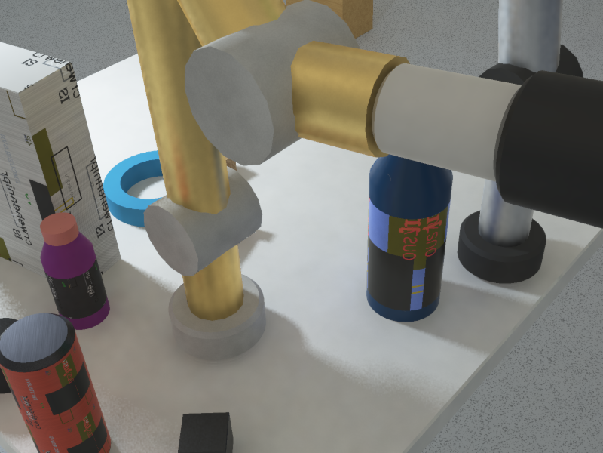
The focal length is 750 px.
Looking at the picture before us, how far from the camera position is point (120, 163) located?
0.867 metres

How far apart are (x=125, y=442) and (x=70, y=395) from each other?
98 mm

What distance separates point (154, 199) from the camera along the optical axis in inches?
31.93

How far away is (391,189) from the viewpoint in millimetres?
607

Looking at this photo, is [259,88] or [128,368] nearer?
[259,88]

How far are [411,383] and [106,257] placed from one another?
32.7 cm

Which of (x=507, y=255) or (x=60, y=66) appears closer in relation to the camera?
(x=60, y=66)

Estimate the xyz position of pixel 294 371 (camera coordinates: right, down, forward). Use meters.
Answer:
(-0.006, 0.125, 0.652)

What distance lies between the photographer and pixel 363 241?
782 mm

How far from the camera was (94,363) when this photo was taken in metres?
0.667

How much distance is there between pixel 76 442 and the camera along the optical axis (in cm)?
55.0

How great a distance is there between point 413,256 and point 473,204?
211 mm

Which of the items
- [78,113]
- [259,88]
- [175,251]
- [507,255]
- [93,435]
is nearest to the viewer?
[259,88]

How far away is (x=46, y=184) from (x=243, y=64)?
0.355 metres

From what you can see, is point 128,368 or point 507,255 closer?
point 128,368

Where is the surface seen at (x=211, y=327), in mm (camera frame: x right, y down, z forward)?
(-77, 87, 648)

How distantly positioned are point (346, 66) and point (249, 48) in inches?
1.90

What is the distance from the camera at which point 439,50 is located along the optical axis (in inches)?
97.09

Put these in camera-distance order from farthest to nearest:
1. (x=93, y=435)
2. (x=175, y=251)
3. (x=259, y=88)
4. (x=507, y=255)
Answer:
(x=507, y=255)
(x=175, y=251)
(x=93, y=435)
(x=259, y=88)

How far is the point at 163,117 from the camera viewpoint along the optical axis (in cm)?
53.1

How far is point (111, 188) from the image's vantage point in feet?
2.724

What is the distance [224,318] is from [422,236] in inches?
7.27

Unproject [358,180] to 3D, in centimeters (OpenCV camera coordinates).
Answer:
(6.5, -5.3, 86.6)
